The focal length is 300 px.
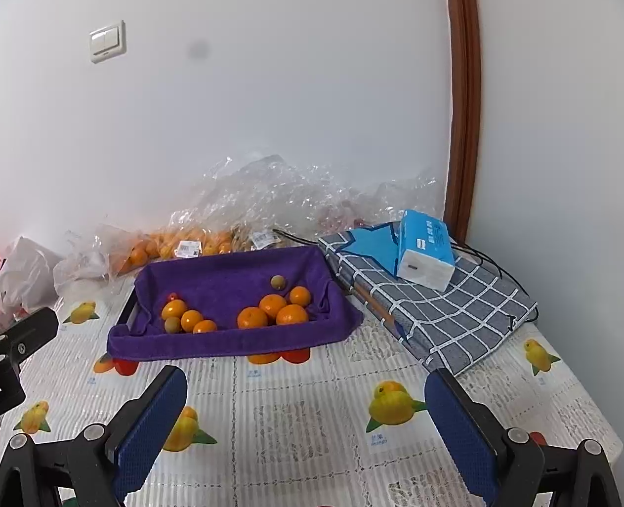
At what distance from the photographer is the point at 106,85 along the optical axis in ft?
1.599

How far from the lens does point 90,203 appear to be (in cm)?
60.3

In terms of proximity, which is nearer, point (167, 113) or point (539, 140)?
point (539, 140)

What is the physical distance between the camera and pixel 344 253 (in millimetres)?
493

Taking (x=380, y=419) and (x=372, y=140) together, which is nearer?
(x=380, y=419)

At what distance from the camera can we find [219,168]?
0.633m

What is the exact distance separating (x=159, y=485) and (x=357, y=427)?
220 millimetres

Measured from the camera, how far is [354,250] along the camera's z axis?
1.690 ft

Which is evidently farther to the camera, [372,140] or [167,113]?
[372,140]

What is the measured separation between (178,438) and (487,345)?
399 millimetres

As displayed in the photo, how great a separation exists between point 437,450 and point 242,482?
198 millimetres

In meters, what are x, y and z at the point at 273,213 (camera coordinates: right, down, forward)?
(-0.079, -0.085, 0.632)

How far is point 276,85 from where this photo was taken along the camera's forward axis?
57.5 centimetres

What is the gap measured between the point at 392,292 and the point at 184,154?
0.516 metres

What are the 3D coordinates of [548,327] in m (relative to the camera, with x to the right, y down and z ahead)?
(0.481, 0.135, 0.467)

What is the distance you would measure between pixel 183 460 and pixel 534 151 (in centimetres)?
74.1

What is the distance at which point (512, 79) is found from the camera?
0.457m

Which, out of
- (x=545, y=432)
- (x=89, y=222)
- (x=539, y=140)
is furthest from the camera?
(x=89, y=222)

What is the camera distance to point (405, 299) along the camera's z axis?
1.314 ft

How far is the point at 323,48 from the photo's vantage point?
0.548 metres

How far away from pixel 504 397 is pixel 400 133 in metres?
0.586

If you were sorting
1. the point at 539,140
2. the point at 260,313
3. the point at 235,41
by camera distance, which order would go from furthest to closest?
the point at 235,41 > the point at 539,140 > the point at 260,313

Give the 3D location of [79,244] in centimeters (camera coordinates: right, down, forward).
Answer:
(-42.3, -2.8, 43.9)
